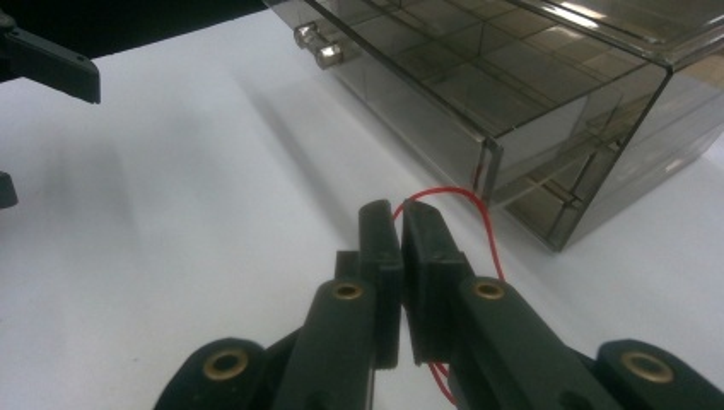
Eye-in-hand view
Tell me how far into the scene the spot at pixel (629, 149) sits, measured from the camera. I need it in mm. 141 millimeters
Estimate how far from the lens the spot at pixel (106, 105) is. I need it in mm. 312 millimeters
What's the distance from my viewpoint to the spot at pixel (94, 281), in mm? 202 millimeters
